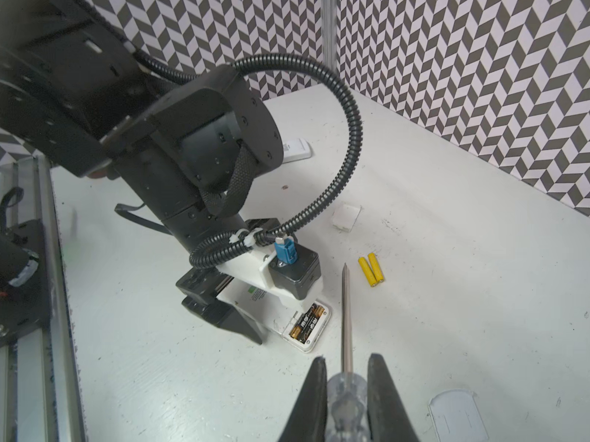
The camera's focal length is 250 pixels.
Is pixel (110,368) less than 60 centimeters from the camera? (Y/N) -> Y
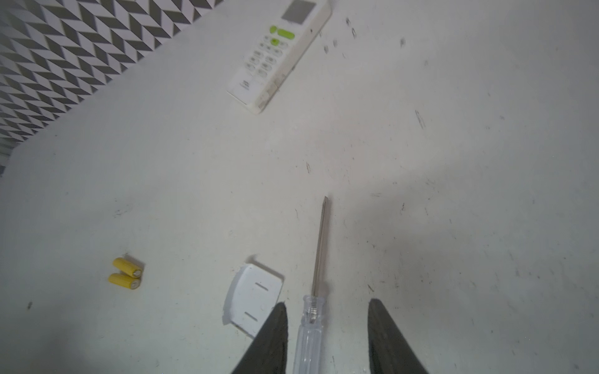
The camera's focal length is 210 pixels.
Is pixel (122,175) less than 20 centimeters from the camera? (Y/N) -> N
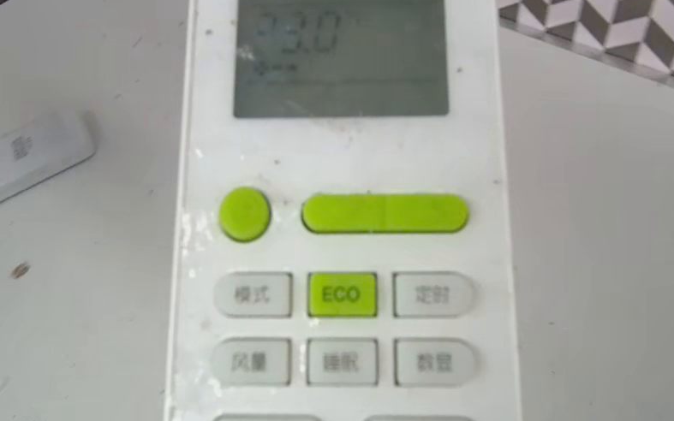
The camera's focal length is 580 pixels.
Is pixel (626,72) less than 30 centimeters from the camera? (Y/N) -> N
